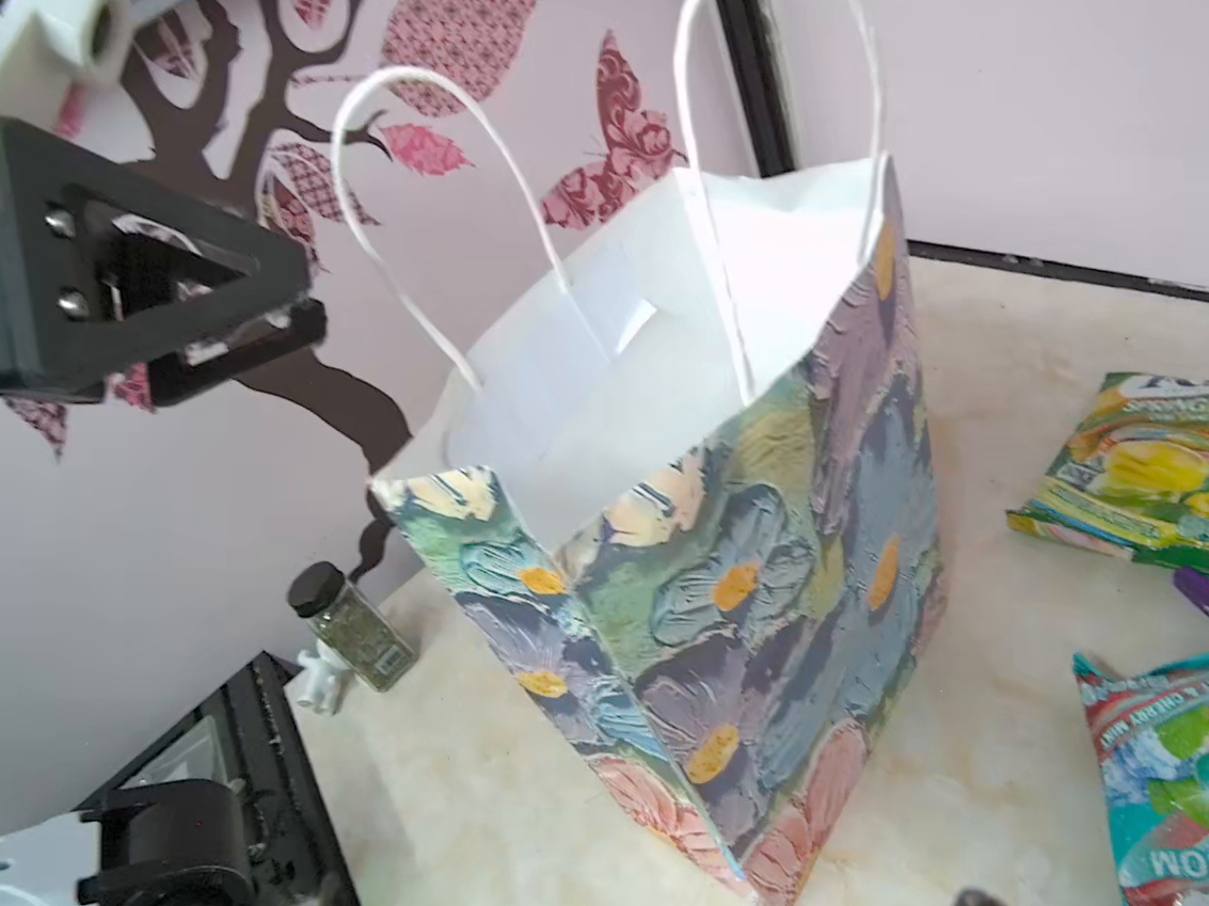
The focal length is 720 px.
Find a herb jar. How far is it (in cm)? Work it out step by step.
Position in the image: (352, 630)
Edges: (302, 573), (397, 680)
Size in the image = sqrt((397 - 302)^2 + (680 - 573)^2) = 143 px
Actual size ≈ 11.1 cm
Distance from the camera = focal length * actual size / size in the image = 720 * 11.1 / 143 = 55.9 cm
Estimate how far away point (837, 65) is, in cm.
70.3
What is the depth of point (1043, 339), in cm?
56.8
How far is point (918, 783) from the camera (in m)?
0.384
